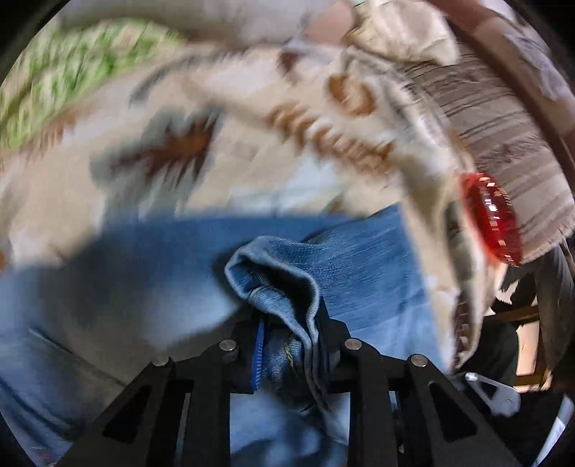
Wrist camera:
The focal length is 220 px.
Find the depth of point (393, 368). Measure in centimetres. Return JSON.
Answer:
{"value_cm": 6}
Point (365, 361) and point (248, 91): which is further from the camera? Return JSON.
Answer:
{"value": "point (248, 91)"}
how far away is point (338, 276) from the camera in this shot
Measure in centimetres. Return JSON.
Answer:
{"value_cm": 13}
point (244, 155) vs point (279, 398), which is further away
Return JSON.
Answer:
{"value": "point (244, 155)"}
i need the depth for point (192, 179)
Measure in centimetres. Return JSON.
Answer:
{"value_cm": 16}
